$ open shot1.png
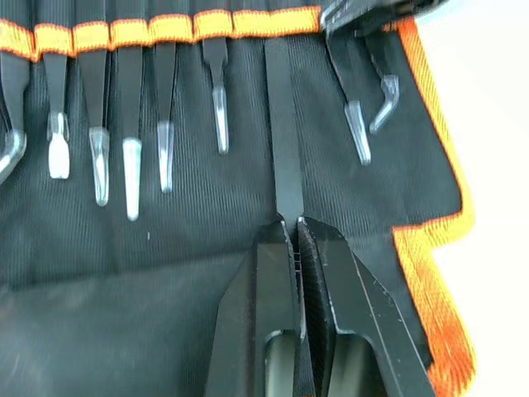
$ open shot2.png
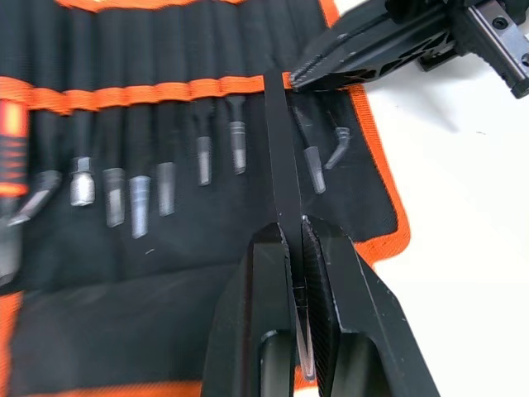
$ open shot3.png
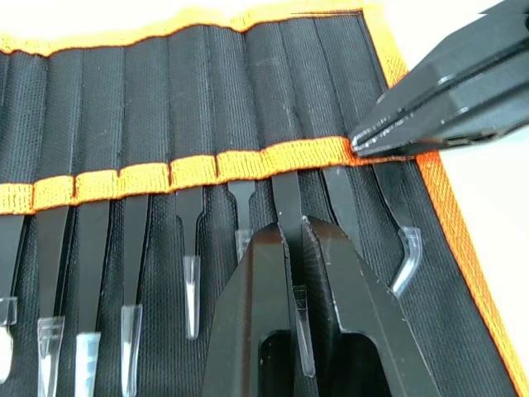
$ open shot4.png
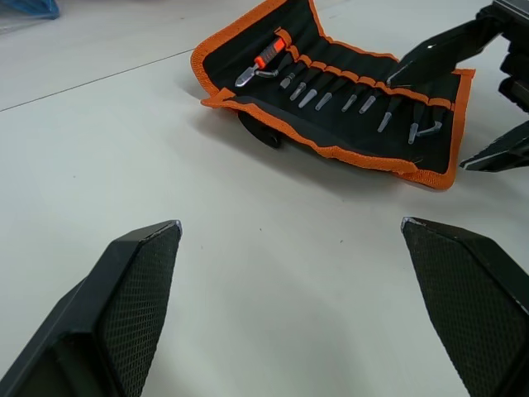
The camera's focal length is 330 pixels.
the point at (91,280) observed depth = 6.3 cm
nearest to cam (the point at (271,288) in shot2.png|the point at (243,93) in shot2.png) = the point at (271,288) in shot2.png
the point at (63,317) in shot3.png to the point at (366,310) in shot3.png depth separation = 3.7 cm
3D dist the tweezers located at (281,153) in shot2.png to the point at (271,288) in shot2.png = 6.3 cm
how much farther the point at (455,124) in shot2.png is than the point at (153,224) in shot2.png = 3.8 cm
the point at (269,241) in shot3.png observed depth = 8.1 cm
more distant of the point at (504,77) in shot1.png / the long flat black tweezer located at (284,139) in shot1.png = the point at (504,77) in shot1.png
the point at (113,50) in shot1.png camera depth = 12.1 cm
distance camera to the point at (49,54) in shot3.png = 13.1 cm
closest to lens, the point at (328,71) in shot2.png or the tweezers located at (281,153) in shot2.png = the tweezers located at (281,153) in shot2.png
